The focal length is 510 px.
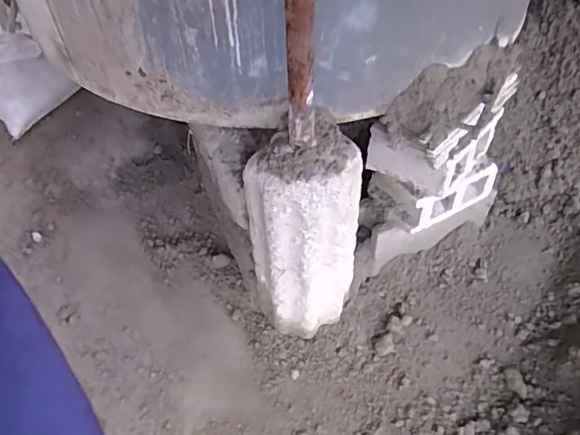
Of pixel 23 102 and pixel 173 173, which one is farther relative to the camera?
pixel 23 102

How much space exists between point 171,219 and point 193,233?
8.4cm

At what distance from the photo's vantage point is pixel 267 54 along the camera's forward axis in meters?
0.867

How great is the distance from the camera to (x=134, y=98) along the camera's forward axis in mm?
1017

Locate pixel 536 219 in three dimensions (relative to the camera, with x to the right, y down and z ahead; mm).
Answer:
(720, 7, 1455)

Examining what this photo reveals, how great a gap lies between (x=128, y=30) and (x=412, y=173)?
0.621 metres

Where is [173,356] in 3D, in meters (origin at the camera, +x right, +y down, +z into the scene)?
(-0.279, 0.334, 1.218)

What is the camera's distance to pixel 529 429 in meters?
1.042

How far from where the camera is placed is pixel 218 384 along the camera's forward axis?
117.3 cm

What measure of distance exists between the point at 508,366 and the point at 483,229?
0.402 m

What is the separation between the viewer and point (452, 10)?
948 mm

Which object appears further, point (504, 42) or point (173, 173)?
point (173, 173)

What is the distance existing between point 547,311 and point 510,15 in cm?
71.2

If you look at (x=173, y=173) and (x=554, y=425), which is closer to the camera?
(x=554, y=425)

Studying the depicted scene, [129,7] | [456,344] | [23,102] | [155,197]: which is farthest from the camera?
[23,102]

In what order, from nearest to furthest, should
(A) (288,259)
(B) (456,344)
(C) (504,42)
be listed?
(A) (288,259)
(C) (504,42)
(B) (456,344)

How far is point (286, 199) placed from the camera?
86.0cm

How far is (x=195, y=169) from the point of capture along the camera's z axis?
1.536 meters

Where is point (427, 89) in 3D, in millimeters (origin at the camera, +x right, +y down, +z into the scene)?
(274, -256, 1003)

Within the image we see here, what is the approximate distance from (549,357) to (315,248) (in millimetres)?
647

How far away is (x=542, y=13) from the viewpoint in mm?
1509

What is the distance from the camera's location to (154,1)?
0.835 metres

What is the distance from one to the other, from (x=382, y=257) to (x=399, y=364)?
0.260 metres
